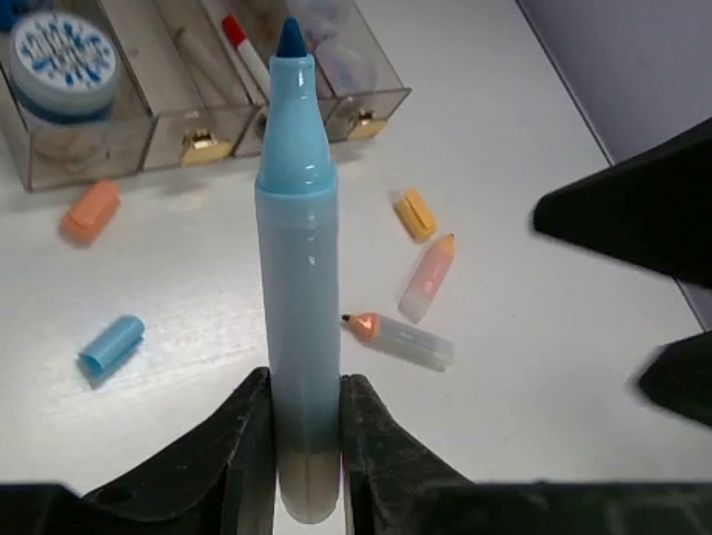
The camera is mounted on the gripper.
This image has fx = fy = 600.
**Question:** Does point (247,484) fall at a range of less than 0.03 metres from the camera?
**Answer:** Nope.

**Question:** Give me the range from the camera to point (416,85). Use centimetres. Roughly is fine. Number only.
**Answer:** 66

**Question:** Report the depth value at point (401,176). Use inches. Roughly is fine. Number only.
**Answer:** 23

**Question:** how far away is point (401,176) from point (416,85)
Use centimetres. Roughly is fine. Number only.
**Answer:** 13

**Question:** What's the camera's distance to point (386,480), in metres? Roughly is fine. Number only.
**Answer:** 0.08

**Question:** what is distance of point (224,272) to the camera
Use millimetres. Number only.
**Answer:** 442

